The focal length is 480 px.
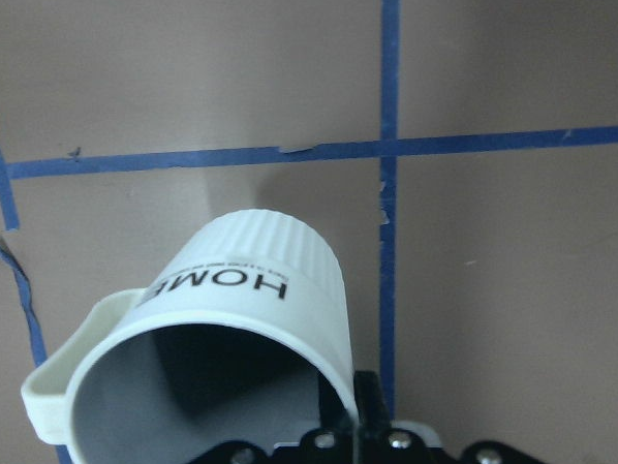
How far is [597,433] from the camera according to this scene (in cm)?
32.9

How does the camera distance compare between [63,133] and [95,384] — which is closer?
[95,384]

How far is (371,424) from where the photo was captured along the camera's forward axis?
124 mm

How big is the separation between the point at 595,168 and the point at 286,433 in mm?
229

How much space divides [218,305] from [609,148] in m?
0.254

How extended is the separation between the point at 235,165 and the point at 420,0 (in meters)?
0.139

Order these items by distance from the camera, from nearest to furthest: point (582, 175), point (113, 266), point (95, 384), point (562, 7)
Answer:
point (95, 384), point (562, 7), point (582, 175), point (113, 266)

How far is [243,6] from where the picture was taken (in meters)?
0.264

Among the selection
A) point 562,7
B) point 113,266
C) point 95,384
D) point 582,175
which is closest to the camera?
point 95,384

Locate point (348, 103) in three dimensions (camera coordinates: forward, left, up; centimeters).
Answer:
(27.6, -2.3, 7.4)

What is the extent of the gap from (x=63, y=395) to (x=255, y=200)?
0.539 ft

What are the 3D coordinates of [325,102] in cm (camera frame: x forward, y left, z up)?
(27.7, -0.9, 7.5)

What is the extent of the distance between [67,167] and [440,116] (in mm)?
228

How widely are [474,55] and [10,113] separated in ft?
0.900

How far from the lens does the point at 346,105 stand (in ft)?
0.907

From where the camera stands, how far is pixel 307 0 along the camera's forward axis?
26.2 cm

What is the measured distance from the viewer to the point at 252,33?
0.880 ft

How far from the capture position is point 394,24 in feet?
0.861

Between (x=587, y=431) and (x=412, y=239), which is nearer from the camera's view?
(x=412, y=239)

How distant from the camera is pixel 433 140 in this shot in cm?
27.9

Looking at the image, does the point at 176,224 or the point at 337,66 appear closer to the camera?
the point at 337,66

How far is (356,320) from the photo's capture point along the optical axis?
12.43 inches

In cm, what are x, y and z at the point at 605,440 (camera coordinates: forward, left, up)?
(33.1, -20.5, -14.5)
